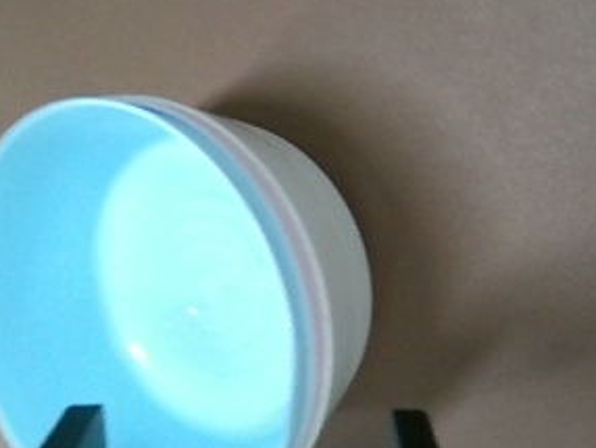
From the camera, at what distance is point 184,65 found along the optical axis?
0.275 m

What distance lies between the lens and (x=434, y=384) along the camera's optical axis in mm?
243

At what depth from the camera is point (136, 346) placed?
0.281 metres

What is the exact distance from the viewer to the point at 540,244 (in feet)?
0.717

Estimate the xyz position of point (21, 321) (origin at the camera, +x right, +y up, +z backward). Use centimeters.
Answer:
(-9.0, -3.1, -26.6)

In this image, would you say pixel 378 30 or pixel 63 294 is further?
pixel 63 294

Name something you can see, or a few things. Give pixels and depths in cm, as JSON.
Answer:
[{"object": "white bowl", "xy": [332, 276], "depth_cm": 21.5}]

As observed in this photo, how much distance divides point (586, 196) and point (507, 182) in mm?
21

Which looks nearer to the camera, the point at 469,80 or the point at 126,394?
the point at 469,80

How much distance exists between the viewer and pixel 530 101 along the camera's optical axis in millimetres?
213

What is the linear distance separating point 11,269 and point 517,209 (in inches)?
6.27

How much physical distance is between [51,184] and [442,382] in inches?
5.36

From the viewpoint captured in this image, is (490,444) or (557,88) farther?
(490,444)

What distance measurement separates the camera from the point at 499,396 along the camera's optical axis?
0.233 meters

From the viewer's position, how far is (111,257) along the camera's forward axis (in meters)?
0.279

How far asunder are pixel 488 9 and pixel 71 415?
0.479ft

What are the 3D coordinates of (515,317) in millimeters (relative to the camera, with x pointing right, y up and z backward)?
(60, -26, -226)

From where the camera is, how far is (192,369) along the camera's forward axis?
0.273 m
